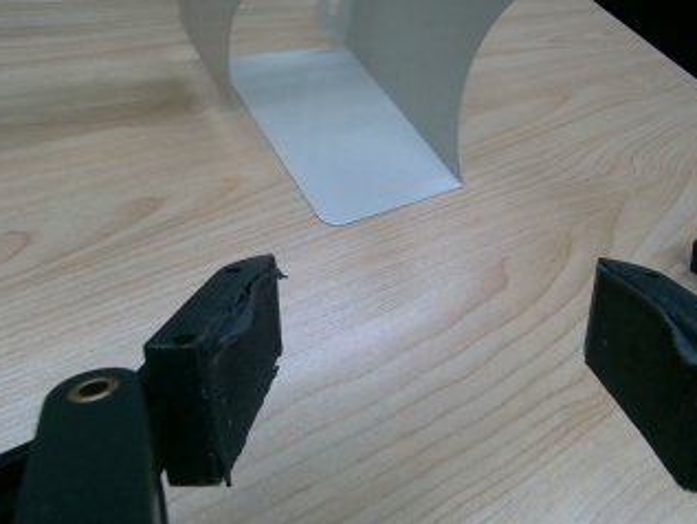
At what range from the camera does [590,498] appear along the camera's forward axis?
172mm

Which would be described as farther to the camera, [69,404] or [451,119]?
[451,119]

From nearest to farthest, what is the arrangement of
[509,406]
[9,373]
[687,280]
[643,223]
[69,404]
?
[69,404] → [9,373] → [509,406] → [687,280] → [643,223]

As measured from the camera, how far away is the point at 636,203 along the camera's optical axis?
0.919ft

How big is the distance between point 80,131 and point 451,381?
20.4 centimetres

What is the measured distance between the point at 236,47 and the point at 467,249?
188 mm

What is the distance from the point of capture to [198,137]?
245 mm

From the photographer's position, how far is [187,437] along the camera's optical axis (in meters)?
0.072

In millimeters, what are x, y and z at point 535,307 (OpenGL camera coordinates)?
(89, -21, -220)

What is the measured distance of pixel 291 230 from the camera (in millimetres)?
221

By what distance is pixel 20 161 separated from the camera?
216 millimetres

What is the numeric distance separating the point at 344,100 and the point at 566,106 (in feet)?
0.544

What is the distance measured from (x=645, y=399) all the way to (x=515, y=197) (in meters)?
0.202

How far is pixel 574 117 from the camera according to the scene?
0.324 m

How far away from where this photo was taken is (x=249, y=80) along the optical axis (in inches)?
10.93

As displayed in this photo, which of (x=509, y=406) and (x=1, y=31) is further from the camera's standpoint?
(x=1, y=31)

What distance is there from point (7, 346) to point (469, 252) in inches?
7.42

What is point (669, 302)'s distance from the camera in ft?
0.242

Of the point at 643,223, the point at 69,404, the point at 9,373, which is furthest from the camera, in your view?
the point at 643,223

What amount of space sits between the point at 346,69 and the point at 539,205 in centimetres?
14.6

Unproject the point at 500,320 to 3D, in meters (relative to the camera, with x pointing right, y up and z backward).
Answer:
(0.069, -0.026, -0.212)

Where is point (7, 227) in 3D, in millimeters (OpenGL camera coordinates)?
(-132, 13, -197)

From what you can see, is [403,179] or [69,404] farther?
[403,179]
